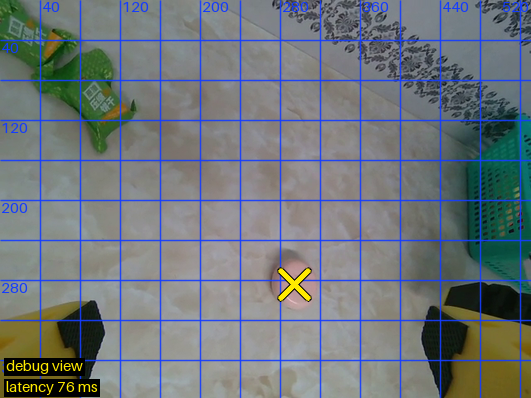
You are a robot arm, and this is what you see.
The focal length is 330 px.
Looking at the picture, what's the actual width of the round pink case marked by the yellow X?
1.9 inches
